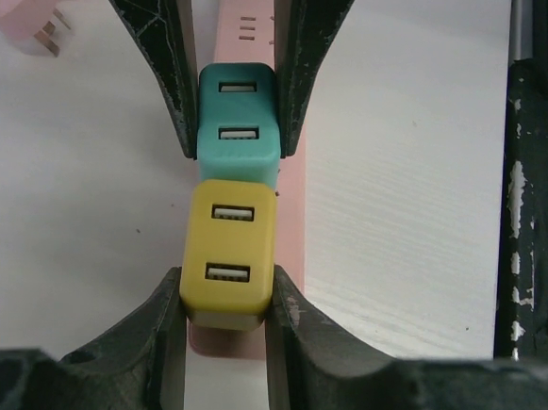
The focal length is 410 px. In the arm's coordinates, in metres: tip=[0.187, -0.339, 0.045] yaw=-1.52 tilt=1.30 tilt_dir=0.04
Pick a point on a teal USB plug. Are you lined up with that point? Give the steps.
Teal USB plug: pixel (240, 128)
Spot straight below the gripper: (228, 274)
Error right in the picture ~ 0.003 m
Error up in the picture ~ 0.033 m
Picture right, in the arm's axes = (cos(yaw), sin(yaw)) = (cos(-1.52), sin(-1.52)) = (0.051, -0.999)
Picture up, in the arm's axes = (-sin(yaw), cos(yaw)) = (0.999, 0.051)
Move = error right * picture right + error up * picture up = 0.003 * (0.051, -0.999) + 0.033 * (0.999, 0.051) = (0.033, -0.001) m
Goal = tip + move = (0.187, -0.339) + (0.033, -0.001) = (0.220, -0.340) m
Distance to move = sqrt(0.033**2 + (-0.001)**2) = 0.033 m
Lined up (within 0.02 m)? 0.033 >= 0.02, so no
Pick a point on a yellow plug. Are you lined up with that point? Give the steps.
Yellow plug: pixel (228, 257)
Spot straight below the gripper: (228, 274)
Error right in the picture ~ 0.000 m
Error up in the picture ~ -0.006 m (measured in the arm's xy plane; from this camera angle, the point appears above the landing spot)
Picture right, in the arm's axes = (cos(yaw), sin(yaw)) = (cos(-1.52), sin(-1.52)) = (0.051, -0.999)
Picture up, in the arm's axes = (-sin(yaw), cos(yaw)) = (0.999, 0.051)
Move = error right * picture right + error up * picture up = 0.000 * (0.051, -0.999) + (-0.006) * (0.999, 0.051) = (-0.006, 0.000) m
Goal = tip + move = (0.187, -0.339) + (-0.006, 0.000) = (0.181, -0.339) m
Distance to move = sqrt((-0.006)**2 + 0.000**2) = 0.006 m
Lined up (within 0.02 m)? 0.006 < 0.02, so yes
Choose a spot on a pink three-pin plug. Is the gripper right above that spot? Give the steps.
Pink three-pin plug: pixel (20, 15)
Spot straight below the gripper: (228, 274)
Error right in the picture ~ -0.102 m
Error up in the picture ~ 0.132 m
Picture right, in the arm's axes = (cos(yaw), sin(yaw)) = (cos(-1.52), sin(-1.52)) = (0.051, -0.999)
Picture up, in the arm's axes = (-sin(yaw), cos(yaw)) = (0.999, 0.051)
Move = error right * picture right + error up * picture up = -0.102 * (0.051, -0.999) + 0.132 * (0.999, 0.051) = (0.127, 0.109) m
Goal = tip + move = (0.187, -0.339) + (0.127, 0.109) = (0.314, -0.230) m
Distance to move = sqrt(0.127**2 + 0.109**2) = 0.167 m
Lined up (within 0.02 m)? 0.167 >= 0.02, so no
